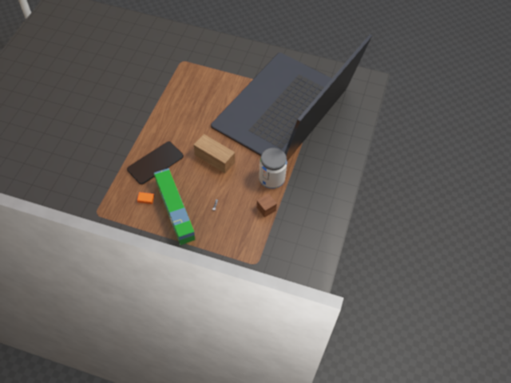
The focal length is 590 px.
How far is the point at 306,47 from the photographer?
2.74m

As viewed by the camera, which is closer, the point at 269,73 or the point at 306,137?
the point at 306,137

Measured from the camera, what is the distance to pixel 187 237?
1.45 meters

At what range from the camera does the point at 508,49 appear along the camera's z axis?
2763 millimetres

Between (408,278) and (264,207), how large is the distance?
2.829ft

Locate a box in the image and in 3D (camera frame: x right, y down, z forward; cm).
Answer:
(175, 207), at (-19.9, 3.9, 147.1)

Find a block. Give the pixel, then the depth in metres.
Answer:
[145, 198], 1.521 metres

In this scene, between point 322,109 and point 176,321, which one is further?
point 322,109

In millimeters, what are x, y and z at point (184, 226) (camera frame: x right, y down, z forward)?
(-174, 84, 1443)

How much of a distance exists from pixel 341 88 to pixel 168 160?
1.717 ft

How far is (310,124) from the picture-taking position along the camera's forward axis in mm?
1583

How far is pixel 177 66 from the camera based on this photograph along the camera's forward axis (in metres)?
1.79

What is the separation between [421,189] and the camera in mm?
2326

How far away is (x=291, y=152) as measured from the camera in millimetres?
1569

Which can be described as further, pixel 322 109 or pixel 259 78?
pixel 259 78

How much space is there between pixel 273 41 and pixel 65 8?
1094mm

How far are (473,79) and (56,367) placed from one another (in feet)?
6.82

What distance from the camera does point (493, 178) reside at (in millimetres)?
2364

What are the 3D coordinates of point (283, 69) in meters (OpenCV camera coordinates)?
(0.083, -0.365, 1.780)
